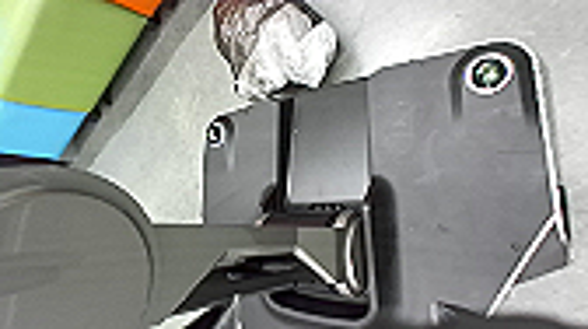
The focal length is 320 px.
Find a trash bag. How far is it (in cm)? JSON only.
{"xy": [274, 36], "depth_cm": 76.0}
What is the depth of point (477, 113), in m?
0.436
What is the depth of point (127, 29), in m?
1.245
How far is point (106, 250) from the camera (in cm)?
19.5
